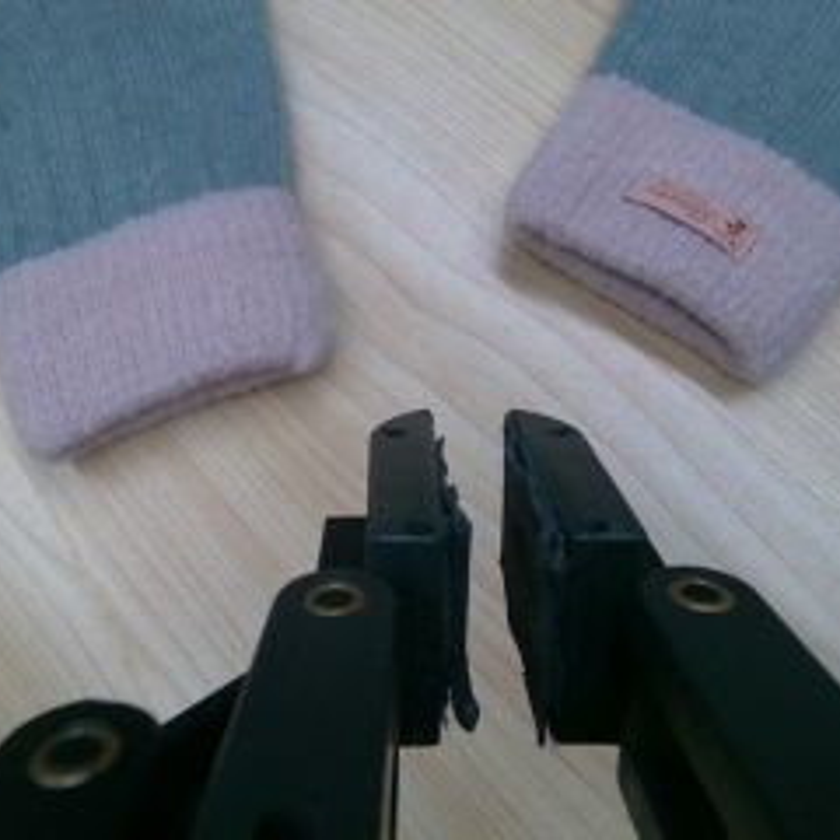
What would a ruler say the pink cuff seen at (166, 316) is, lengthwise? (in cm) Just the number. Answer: 7.9
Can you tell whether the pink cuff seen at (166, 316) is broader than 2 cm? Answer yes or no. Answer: yes
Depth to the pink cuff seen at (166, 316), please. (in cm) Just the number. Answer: 18.4
